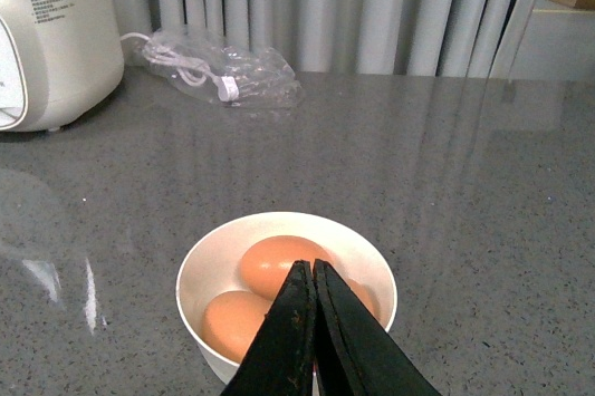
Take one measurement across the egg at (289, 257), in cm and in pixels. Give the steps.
Actual size: about 4.9 cm
Edges: (244, 281), (316, 243)
Apparent size = sqrt((316 - 244)^2 + (281 - 243)^2) = 81 px
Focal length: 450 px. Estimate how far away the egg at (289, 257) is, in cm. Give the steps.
Distance = focal length * actual size / apparent size = 450 * 4.9 / 81 = 27.2 cm
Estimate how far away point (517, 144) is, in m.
0.486
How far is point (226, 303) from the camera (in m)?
0.234
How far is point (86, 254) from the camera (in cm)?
32.4
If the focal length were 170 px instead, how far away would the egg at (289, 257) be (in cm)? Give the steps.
Distance = focal length * actual size / apparent size = 170 * 4.9 / 81 = 10.3 cm
